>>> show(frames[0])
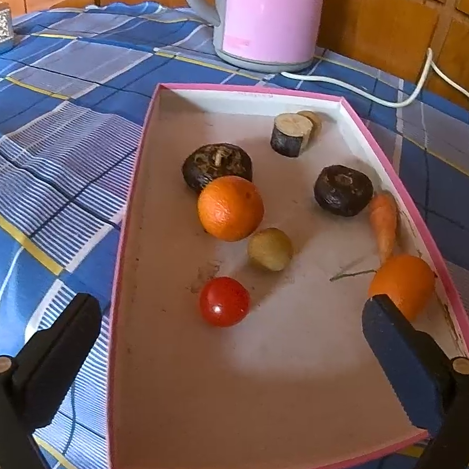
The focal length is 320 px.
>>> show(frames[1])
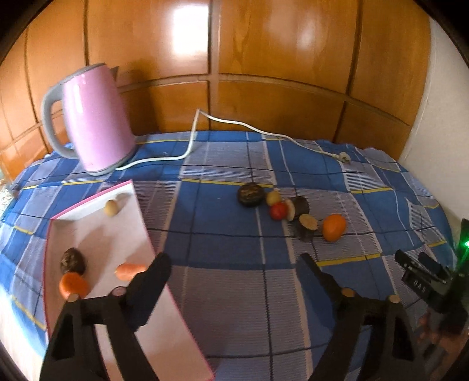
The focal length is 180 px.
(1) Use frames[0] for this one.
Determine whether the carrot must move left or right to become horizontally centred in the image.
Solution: left
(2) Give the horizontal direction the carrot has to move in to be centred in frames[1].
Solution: right
